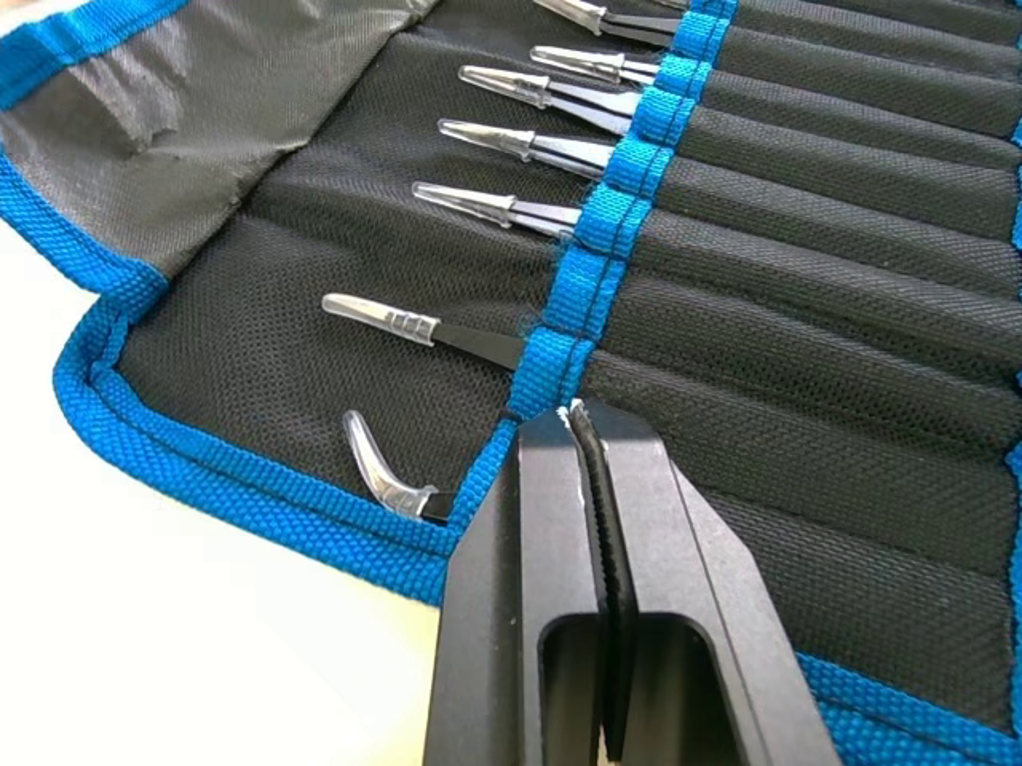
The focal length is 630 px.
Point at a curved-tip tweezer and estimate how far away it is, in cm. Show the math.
Position in the image: (609, 110)
Edges: (485, 89), (633, 114)
Apparent size = √((633 − 485)² + (114 − 89)²) = 150 px
Physical size ≈ 3.7 cm
Depth = focal length × physical size / apparent size = 630 × 3.7 / 150 = 15.5 cm
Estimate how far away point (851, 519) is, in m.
0.097
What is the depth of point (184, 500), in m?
0.103
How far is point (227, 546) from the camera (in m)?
0.101
